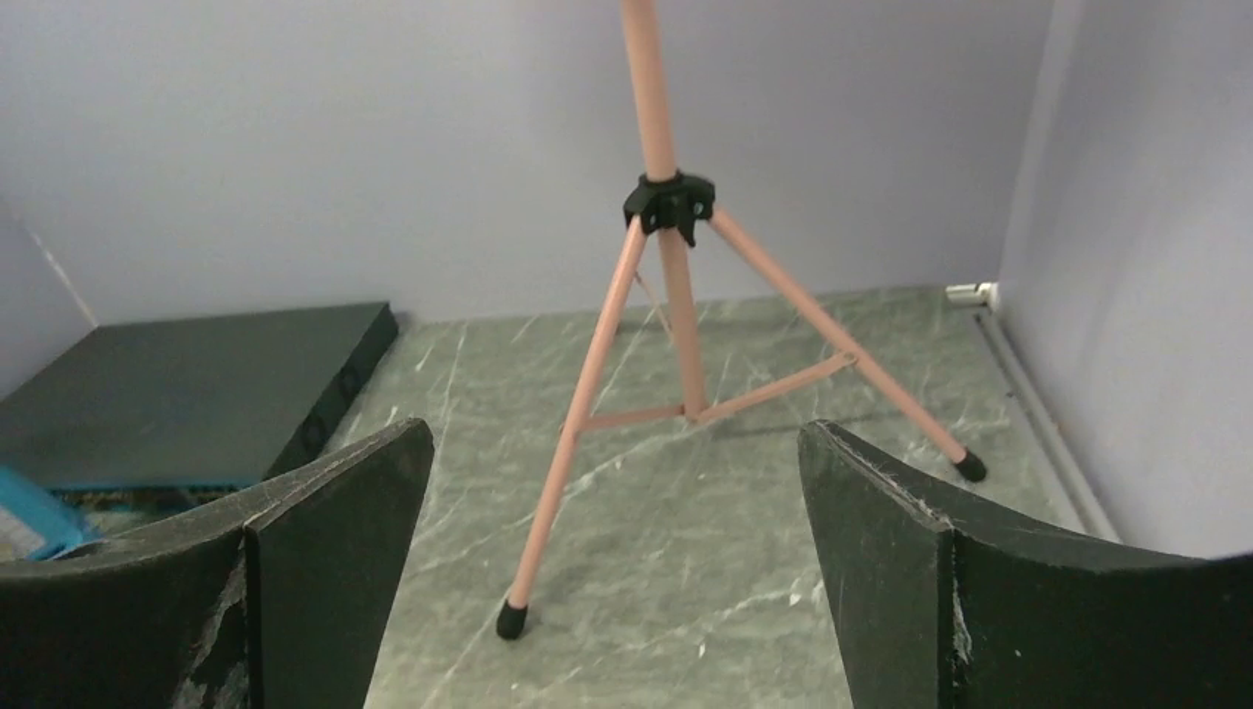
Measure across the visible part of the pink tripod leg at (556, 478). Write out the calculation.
Actual size ~ 30.5 cm
Opposite edges: (505, 639), (638, 221)
Size in the image = sqrt((638 - 505)**2 + (639 - 221)**2) = 439 px
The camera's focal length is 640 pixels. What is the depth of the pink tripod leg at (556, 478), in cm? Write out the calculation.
Depth = focal length * actual size / size in the image = 640 * 30.5 / 439 = 44.5 cm
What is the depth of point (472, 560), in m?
0.519
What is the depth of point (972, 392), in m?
0.578
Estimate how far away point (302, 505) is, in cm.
9.3
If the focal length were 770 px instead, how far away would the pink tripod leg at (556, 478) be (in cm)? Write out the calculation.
Depth = focal length * actual size / size in the image = 770 * 30.5 / 439 = 53.5 cm
